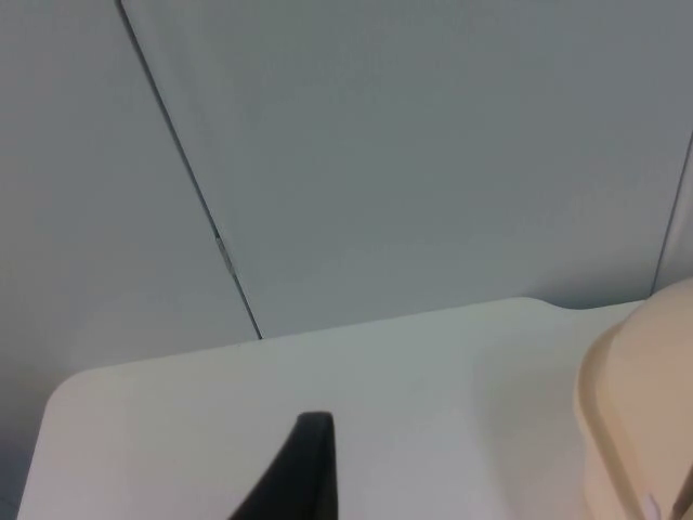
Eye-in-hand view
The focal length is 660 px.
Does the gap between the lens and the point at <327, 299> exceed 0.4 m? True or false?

True

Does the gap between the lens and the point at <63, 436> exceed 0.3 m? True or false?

True

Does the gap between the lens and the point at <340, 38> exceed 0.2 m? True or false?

True

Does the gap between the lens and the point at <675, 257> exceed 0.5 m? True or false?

True

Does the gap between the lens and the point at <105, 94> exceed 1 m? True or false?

False

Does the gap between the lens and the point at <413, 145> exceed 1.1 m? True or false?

False

